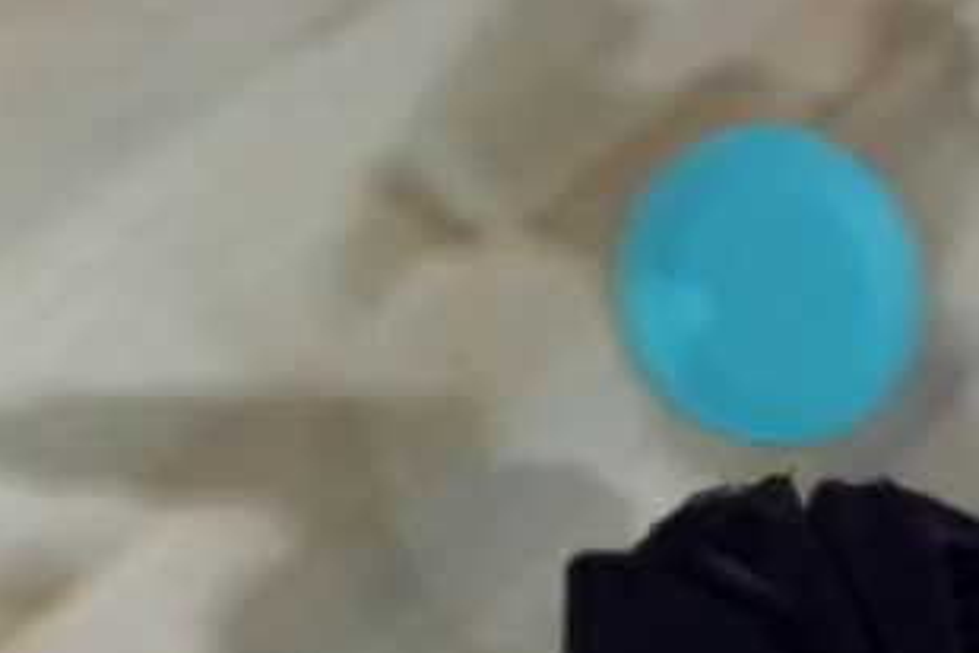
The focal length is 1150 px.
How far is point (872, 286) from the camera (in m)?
0.421
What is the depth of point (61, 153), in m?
0.355
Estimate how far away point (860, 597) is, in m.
0.165
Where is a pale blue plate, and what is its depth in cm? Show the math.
Location: (771, 255)
Opposite edges: (768, 125), (768, 442)
Size in the image = 442 - 125 = 317 px
Physical size ≈ 11.4 cm
Distance from the camera = focal length * physical size / size in the image = 1150 * 11.4 / 317 = 41.4 cm
